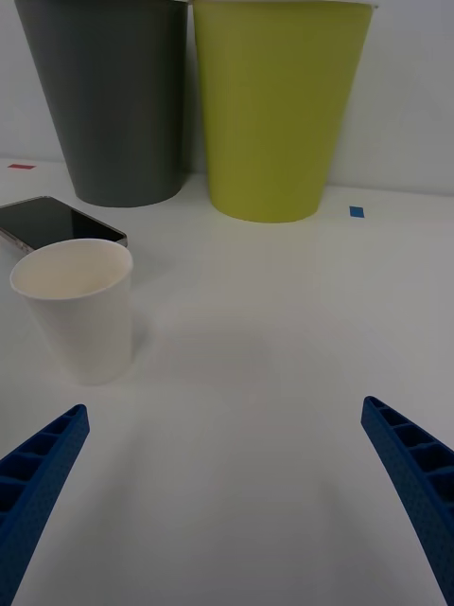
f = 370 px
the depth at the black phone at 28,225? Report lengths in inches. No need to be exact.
approximately 15 in

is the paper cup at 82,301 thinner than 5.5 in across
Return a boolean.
true

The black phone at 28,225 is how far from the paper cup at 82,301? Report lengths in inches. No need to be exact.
approximately 9 in

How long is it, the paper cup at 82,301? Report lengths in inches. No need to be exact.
approximately 4 in

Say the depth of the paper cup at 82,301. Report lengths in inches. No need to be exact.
approximately 8 in

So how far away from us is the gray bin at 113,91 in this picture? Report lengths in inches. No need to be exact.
approximately 16 in

